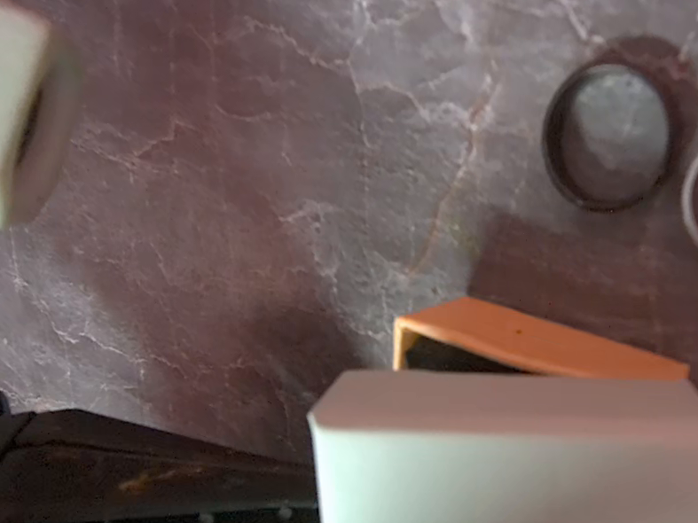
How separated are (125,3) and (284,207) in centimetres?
6.6

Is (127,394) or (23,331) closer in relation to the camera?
(127,394)

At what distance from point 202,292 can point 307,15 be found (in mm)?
75

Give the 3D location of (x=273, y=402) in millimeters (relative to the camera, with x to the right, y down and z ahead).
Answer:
(-19, 36, 167)

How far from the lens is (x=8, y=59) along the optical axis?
0.334 ft

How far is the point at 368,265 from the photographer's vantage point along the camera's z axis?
0.14m

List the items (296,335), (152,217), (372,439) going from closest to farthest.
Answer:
(372,439) → (296,335) → (152,217)

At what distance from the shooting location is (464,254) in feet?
0.41

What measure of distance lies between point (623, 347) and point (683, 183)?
0.03 metres

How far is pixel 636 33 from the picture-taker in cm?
9.6

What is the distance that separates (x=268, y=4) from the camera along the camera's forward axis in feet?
0.48

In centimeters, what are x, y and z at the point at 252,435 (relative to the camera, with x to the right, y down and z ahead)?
(-2.5, 4.6, 17.5)

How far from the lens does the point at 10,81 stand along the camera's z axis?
10.2cm

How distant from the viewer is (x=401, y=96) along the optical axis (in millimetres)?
128

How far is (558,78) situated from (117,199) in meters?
0.13

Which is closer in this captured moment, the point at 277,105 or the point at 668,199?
the point at 668,199

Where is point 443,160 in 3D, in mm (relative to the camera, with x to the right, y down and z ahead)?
(20, -19, 124)

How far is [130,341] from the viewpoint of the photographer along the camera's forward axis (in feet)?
0.66

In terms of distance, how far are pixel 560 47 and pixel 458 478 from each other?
0.07 m

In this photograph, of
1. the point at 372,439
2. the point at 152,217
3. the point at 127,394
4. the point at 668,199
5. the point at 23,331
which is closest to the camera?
the point at 372,439

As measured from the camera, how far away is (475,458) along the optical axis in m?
0.07

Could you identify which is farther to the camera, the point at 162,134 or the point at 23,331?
the point at 23,331

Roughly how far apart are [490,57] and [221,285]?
9.3cm
